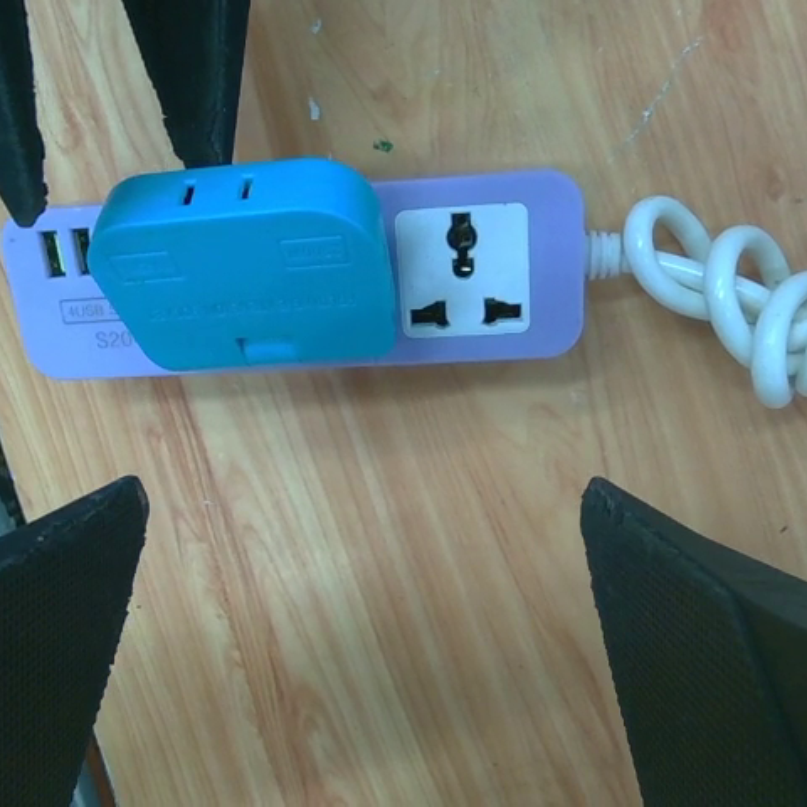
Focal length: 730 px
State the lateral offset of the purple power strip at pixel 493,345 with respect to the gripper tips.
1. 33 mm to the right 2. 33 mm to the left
1. 33 mm to the right
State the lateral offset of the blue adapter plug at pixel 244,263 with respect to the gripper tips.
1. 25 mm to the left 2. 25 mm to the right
1. 25 mm to the left
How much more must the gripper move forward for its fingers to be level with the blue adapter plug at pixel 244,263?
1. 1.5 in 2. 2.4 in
1. 1.5 in
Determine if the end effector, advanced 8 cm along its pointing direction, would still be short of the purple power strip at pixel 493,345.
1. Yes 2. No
2. No
